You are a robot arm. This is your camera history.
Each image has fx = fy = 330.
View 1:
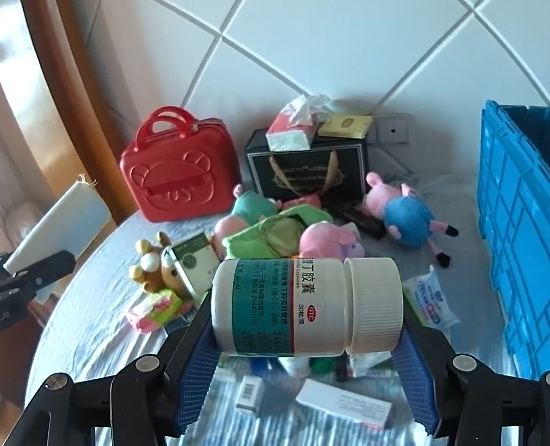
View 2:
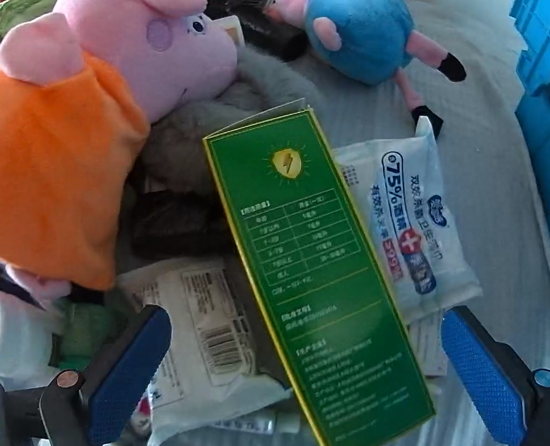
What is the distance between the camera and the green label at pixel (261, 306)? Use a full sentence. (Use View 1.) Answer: Looking through the camera, the green label at pixel (261, 306) is about 95mm away.
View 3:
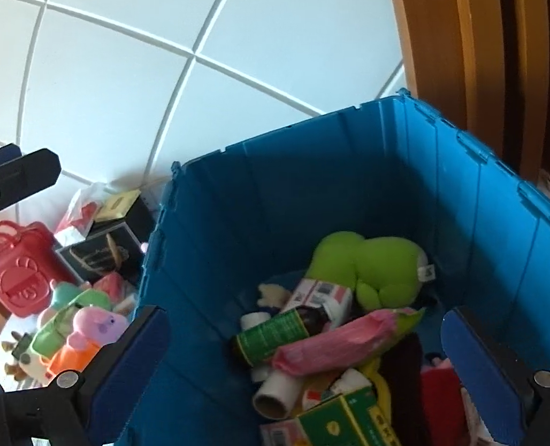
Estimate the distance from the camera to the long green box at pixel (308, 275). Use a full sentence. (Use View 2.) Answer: Relative to the camera, the long green box at pixel (308, 275) sits at a depth of 129mm.
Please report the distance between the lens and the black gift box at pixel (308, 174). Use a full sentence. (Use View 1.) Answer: From where the picture was taken, the black gift box at pixel (308, 174) is about 738mm away.
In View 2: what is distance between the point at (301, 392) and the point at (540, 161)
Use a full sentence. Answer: The point at (540, 161) lies at a distance from the point at (301, 392) of about 266mm.
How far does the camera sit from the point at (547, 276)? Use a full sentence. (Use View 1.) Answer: The depth of the point at (547, 276) is 245mm.
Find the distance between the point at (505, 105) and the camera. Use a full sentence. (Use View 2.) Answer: The point at (505, 105) appears at a camera distance of 273mm.
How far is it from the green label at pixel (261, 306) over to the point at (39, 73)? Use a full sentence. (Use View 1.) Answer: As the crow flies, the green label at pixel (261, 306) to the point at (39, 73) is 1081mm.
